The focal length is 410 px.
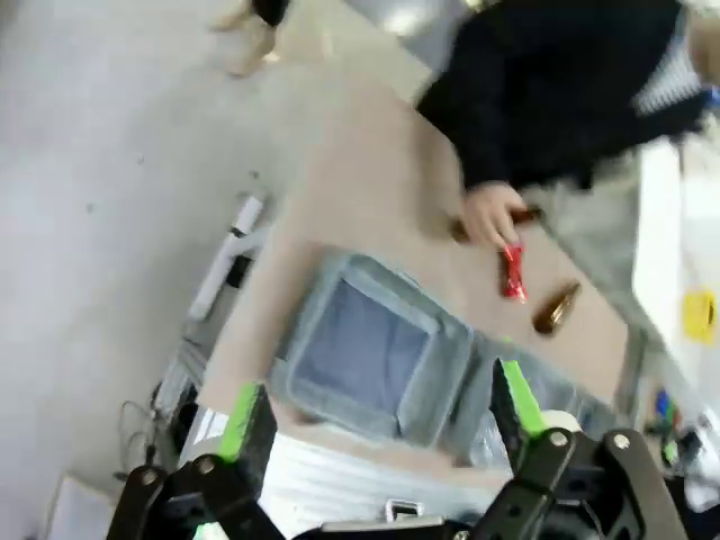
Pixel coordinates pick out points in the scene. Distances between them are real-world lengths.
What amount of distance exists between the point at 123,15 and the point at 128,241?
91.0 centimetres

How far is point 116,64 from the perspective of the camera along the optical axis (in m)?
1.167

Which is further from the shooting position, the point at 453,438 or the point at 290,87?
the point at 290,87

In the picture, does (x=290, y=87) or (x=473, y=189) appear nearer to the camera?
(x=473, y=189)

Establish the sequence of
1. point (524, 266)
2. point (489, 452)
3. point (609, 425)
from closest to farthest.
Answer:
point (489, 452) < point (524, 266) < point (609, 425)

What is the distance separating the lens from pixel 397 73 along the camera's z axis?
1828mm

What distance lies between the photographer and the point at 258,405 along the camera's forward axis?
0.126 meters

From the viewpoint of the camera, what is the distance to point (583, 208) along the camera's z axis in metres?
2.268

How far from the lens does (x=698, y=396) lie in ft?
7.925

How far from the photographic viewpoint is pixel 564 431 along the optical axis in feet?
0.307

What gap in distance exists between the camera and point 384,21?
71.49 inches

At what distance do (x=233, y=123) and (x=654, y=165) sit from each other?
178.7cm

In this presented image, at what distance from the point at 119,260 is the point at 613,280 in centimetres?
254.7

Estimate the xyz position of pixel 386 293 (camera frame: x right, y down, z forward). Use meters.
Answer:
(0.043, 0.028, 0.661)

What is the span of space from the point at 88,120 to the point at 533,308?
149.5 cm

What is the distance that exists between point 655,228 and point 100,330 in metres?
2.126

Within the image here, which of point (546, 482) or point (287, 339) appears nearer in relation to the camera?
point (546, 482)

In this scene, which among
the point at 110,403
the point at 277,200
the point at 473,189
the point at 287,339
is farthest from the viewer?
the point at 277,200

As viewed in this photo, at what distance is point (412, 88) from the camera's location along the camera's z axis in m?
1.863

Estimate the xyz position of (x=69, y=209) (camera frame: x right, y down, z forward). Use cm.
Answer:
(-95.9, -21.8, 109.7)

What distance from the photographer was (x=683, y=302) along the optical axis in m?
1.870

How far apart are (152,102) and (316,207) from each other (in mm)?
1065

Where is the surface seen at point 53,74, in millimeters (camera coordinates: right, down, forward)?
(-1105, -725, 1041)
